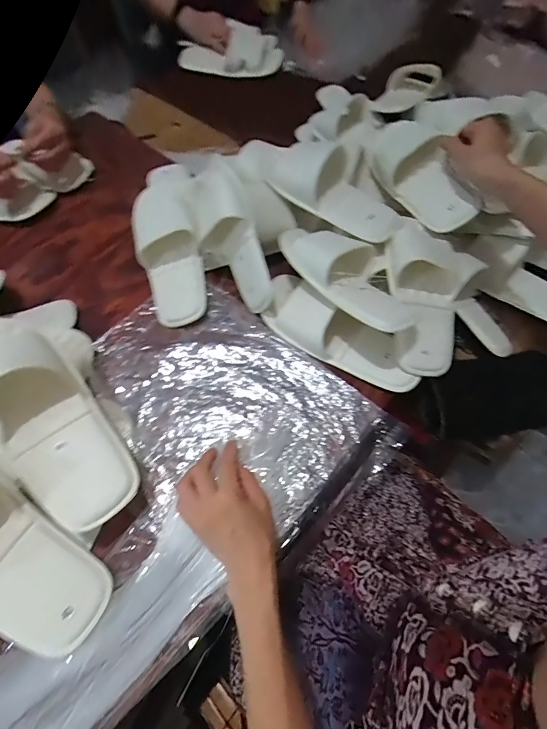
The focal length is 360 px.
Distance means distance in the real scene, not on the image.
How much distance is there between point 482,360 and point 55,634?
0.601 metres

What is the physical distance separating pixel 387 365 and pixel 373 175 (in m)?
0.344

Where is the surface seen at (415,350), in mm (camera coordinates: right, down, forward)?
(187, -18, 471)

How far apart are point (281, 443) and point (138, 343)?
256 mm

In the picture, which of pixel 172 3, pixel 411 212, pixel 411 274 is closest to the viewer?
pixel 411 274

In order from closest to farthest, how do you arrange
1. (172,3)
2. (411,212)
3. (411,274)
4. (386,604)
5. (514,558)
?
(514,558)
(386,604)
(411,274)
(411,212)
(172,3)

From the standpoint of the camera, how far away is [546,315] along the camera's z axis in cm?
55.0

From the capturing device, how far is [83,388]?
42.2 cm

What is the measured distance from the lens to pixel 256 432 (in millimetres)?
459

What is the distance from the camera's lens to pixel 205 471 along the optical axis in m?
0.386

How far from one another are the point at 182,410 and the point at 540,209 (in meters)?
0.490

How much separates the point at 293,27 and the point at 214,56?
1.146ft

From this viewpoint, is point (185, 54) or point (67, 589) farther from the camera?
point (185, 54)

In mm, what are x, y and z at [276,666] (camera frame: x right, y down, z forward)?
(3, 261, 310)

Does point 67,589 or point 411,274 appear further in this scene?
point 411,274

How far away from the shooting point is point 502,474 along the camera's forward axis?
108.3 cm

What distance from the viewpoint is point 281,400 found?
0.482 meters

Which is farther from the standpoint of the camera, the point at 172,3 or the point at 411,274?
the point at 172,3

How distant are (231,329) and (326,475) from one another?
9.69 inches

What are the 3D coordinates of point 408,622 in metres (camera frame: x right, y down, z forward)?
(0.115, 0.219, 0.306)

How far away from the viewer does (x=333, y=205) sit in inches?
20.10

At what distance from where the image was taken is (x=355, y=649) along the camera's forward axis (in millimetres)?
384

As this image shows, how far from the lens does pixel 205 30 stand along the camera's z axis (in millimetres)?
1043
